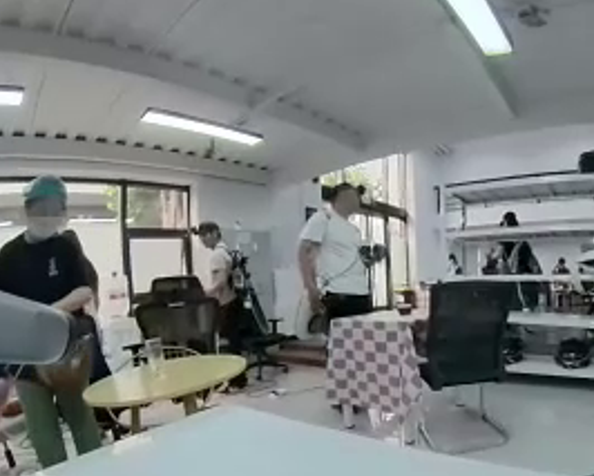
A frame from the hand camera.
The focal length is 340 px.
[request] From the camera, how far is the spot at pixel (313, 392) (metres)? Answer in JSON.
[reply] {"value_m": 3.082}
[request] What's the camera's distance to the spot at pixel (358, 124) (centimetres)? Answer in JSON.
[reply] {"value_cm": 427.3}
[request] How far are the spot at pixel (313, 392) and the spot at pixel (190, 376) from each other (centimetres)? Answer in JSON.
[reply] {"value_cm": 219.0}
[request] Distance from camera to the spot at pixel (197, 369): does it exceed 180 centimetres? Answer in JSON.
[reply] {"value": false}
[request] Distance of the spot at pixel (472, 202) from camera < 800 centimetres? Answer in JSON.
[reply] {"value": true}
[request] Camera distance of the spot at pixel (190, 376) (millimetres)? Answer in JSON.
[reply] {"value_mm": 1186}
